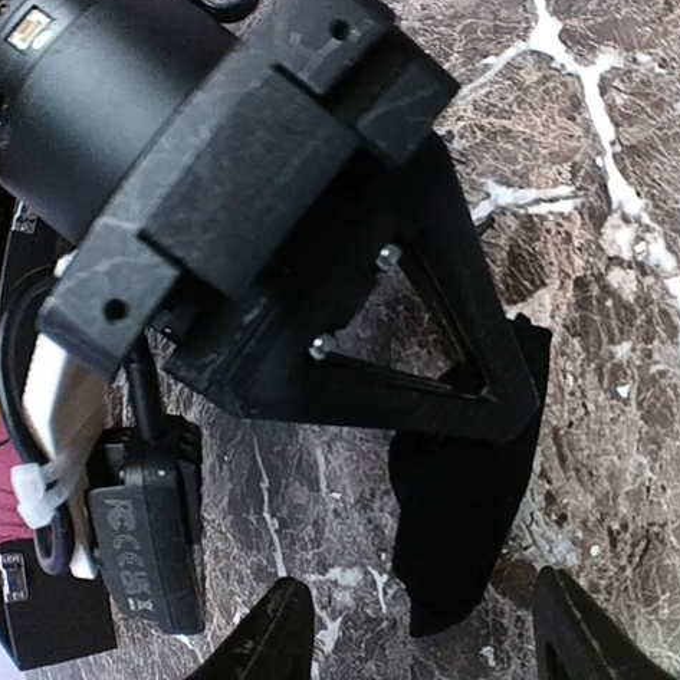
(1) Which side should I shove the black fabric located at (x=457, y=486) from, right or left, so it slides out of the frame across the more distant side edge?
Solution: right
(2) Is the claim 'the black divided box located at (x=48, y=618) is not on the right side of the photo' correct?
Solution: yes
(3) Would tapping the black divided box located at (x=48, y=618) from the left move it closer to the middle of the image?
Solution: yes
